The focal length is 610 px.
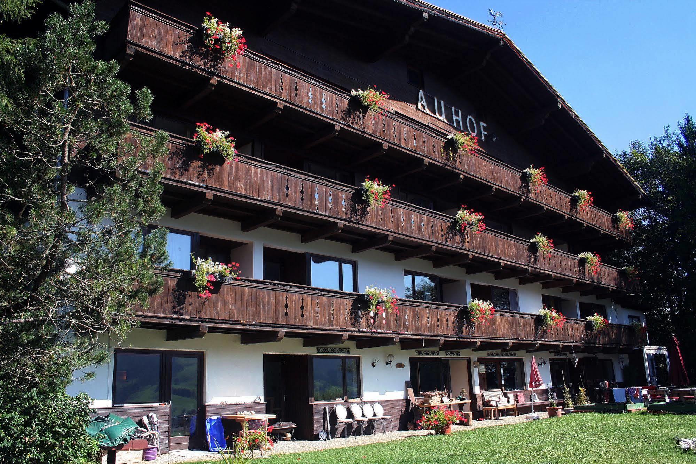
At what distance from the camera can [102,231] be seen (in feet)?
34.7

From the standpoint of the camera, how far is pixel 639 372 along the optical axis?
3494 centimetres

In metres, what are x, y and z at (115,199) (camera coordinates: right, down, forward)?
(-3.99, -0.55, 10.51)

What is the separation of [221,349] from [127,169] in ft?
24.1

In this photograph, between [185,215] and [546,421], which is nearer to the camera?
[185,215]

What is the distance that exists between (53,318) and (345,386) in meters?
11.7

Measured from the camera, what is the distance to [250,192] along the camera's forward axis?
16594 mm

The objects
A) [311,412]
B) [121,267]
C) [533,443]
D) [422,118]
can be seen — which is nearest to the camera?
[121,267]

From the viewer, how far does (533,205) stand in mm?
27891

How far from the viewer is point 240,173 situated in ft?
54.1

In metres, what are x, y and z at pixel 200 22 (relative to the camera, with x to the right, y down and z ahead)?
(-4.47, -6.36, 18.64)

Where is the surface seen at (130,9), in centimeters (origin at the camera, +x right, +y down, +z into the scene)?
(-526, -537, 1486)

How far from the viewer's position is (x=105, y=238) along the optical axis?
10531 millimetres

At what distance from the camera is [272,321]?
16438 mm

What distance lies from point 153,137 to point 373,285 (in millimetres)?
10792

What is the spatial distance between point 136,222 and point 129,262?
818 millimetres

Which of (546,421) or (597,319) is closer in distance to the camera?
(546,421)

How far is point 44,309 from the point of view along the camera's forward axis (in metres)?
9.97

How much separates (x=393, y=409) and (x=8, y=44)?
15.9 metres

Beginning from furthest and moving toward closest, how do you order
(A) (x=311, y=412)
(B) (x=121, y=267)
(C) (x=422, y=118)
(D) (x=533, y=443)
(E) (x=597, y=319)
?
1. (E) (x=597, y=319)
2. (C) (x=422, y=118)
3. (A) (x=311, y=412)
4. (D) (x=533, y=443)
5. (B) (x=121, y=267)

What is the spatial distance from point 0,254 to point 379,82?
16.9 meters

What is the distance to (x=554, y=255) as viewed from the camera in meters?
28.4

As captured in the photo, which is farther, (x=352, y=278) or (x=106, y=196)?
(x=352, y=278)
